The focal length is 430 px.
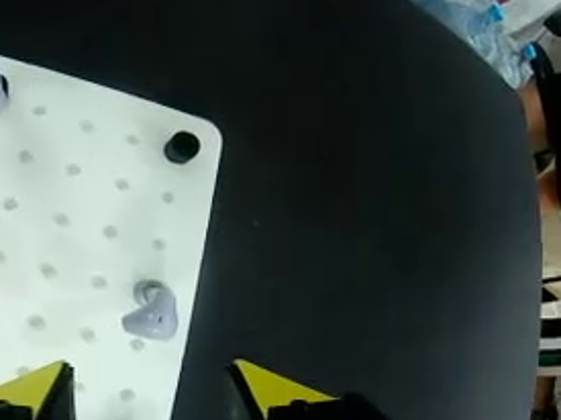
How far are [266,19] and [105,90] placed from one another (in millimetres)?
112

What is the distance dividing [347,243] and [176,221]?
0.323 ft

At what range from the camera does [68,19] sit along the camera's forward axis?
0.544ft

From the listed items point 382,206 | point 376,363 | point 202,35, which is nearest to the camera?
point 202,35

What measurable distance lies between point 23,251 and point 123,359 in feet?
0.182

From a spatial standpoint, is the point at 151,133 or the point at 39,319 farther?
the point at 151,133

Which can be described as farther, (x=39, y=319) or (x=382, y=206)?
(x=382, y=206)

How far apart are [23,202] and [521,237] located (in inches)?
15.70

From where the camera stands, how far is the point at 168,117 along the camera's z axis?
177mm

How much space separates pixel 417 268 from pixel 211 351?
0.476 ft

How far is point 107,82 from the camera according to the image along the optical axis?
0.561 ft

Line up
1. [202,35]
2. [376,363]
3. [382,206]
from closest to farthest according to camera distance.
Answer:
[202,35], [376,363], [382,206]

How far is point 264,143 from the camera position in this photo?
210 millimetres

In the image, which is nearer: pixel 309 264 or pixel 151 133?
pixel 151 133

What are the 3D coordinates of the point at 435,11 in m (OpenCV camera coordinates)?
(0.597, -0.693, 1.372)

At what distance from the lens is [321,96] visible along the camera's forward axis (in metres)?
0.240

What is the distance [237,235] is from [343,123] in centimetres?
9.9

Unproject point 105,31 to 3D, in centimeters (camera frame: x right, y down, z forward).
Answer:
(-7.7, -8.4, 17.5)

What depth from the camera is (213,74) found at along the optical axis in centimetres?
20.2

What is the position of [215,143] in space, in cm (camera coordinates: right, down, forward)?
(-2.8, -2.9, 18.7)

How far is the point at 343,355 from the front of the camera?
0.215 meters

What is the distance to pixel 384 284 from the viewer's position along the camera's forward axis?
24.0cm

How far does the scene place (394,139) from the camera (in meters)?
0.271
